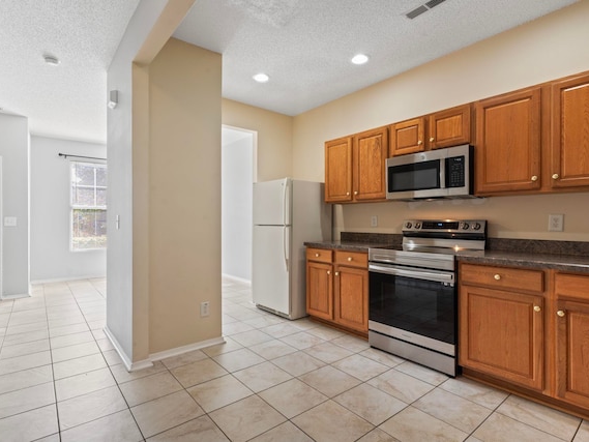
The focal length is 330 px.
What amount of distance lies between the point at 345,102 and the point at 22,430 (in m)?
4.09

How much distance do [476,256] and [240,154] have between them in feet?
15.2

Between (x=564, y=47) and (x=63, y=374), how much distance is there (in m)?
4.38

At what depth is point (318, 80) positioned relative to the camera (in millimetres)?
3641

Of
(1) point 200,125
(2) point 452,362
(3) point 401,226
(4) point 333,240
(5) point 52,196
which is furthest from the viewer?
(5) point 52,196

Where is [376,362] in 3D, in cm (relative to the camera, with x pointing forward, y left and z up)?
(264, -65, -113)

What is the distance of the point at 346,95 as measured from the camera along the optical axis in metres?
4.08

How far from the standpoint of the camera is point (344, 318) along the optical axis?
327 cm

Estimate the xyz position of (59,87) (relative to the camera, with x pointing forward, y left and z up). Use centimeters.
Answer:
(364, 265, 150)

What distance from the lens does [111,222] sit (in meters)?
3.05

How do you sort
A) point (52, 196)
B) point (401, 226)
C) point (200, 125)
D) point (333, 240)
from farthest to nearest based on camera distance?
point (52, 196) > point (333, 240) > point (401, 226) > point (200, 125)

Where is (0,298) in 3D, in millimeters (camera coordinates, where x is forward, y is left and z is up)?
(4533, 4143, -1094)

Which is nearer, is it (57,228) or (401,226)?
(401,226)

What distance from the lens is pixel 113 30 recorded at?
2.58m

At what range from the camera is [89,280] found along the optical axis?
6.02 m

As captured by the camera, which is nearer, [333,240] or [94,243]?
[333,240]

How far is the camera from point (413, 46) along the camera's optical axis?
2952 millimetres

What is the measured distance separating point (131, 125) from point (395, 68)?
2588mm

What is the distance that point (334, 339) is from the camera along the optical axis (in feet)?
10.4

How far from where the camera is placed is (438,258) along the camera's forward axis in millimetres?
2467

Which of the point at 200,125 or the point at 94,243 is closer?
the point at 200,125

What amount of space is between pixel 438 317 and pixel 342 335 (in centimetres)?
106

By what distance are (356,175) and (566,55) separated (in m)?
1.86
